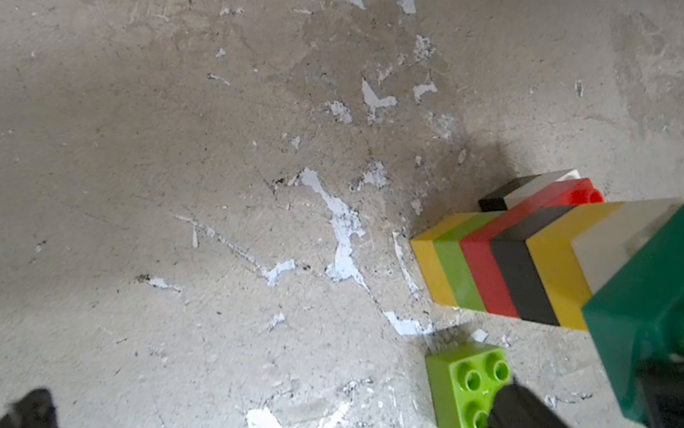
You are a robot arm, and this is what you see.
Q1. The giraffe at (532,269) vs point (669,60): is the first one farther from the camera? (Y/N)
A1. N

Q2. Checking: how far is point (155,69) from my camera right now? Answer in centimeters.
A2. 22 cm

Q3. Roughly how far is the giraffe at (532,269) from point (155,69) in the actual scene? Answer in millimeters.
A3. 172 mm

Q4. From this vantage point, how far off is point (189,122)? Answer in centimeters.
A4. 22 cm

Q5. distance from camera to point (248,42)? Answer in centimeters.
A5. 24 cm

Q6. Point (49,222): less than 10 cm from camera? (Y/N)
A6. N

